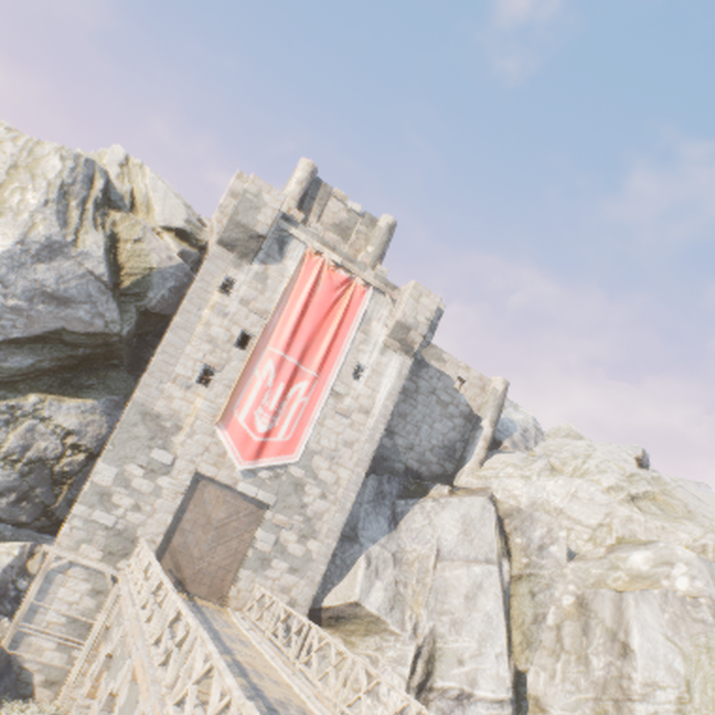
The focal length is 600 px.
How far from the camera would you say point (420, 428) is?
28439mm

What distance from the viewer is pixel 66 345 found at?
21.7 metres

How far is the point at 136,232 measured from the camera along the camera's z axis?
24314mm

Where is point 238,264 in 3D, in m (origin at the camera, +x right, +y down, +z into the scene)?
(-4.40, -3.32, 23.09)

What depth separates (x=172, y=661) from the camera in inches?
359

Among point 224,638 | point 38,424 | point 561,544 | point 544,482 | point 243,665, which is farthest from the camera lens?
point 544,482

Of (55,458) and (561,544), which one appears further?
(561,544)

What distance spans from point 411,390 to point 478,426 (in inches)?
157

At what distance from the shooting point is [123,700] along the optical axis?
11630mm

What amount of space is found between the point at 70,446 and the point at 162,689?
14.4 metres

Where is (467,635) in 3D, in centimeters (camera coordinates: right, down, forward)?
(432, 1090, 2233)

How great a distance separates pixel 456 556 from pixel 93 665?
1421 cm

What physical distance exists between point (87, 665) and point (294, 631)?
296 inches

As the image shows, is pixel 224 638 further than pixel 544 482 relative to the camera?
No

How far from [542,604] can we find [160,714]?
65.1ft

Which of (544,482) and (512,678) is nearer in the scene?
(512,678)

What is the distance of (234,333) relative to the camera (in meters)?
22.6

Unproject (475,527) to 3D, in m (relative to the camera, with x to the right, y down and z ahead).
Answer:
(5.16, 7.51, 25.46)

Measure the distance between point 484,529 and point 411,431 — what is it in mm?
5701

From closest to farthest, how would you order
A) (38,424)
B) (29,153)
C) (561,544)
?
(38,424)
(29,153)
(561,544)

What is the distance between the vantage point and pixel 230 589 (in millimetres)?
21129

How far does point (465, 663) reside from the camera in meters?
21.6

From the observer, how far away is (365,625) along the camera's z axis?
22.3 metres
